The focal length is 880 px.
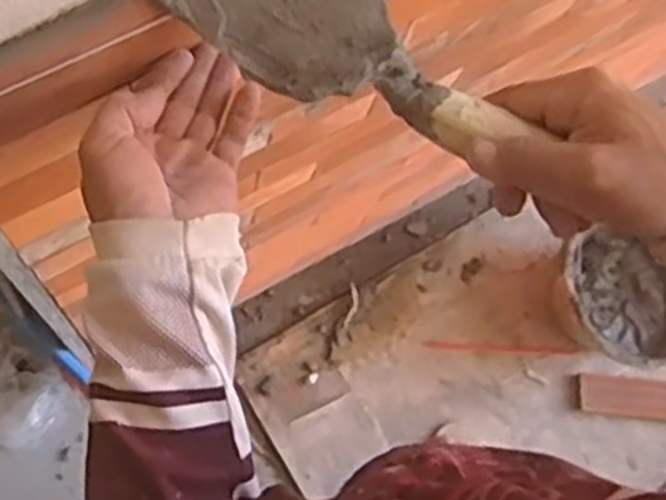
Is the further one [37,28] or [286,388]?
[286,388]

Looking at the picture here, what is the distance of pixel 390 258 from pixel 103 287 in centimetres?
115.9

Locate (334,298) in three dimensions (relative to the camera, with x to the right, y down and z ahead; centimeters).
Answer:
(-0.1, 8.2, 150.6)

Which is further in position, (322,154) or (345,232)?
(345,232)

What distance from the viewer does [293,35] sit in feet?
1.445

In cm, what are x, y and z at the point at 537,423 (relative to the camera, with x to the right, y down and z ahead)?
(32.6, 28.1, 150.3)

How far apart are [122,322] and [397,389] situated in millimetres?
1095

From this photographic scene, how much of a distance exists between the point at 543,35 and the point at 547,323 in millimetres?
731

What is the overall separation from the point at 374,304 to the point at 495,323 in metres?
0.209

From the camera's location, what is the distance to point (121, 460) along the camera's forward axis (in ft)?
1.332

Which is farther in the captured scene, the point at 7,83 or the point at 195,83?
the point at 195,83

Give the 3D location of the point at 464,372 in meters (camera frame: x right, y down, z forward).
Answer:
(0.211, 0.201, 1.499)

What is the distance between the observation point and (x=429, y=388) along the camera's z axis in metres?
1.484

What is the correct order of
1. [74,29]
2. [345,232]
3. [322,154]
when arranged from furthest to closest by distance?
[345,232] → [322,154] → [74,29]

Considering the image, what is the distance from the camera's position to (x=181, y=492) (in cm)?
40.7

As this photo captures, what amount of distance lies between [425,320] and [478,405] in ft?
0.535

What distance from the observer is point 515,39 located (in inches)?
35.03

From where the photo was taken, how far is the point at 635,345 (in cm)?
145.0

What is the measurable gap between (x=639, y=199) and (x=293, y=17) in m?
0.190

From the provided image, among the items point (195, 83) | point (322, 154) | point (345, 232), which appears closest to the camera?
point (195, 83)

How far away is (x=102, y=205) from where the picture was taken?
0.429 metres

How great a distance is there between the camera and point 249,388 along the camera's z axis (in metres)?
1.432

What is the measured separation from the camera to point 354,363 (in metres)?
1.478
